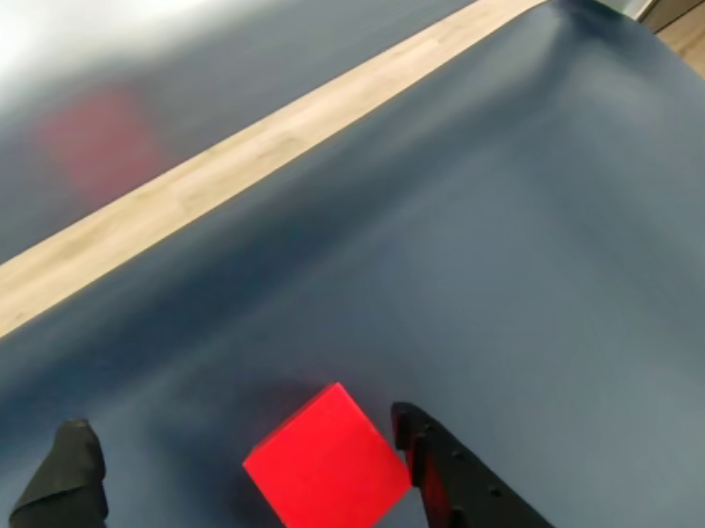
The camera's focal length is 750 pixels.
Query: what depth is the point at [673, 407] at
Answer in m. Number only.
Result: 0.204
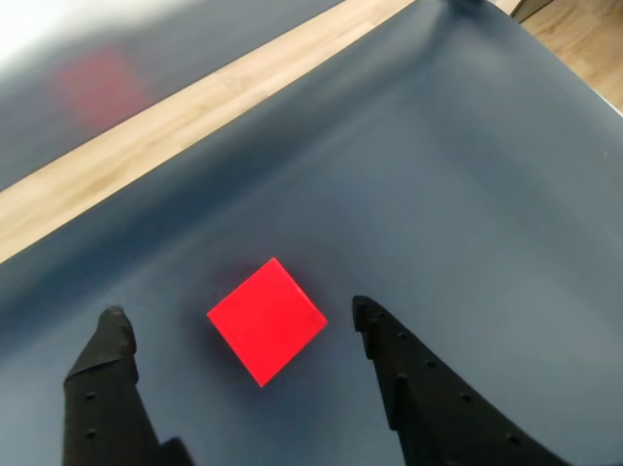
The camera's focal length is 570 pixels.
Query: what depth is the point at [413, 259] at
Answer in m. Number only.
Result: 0.230
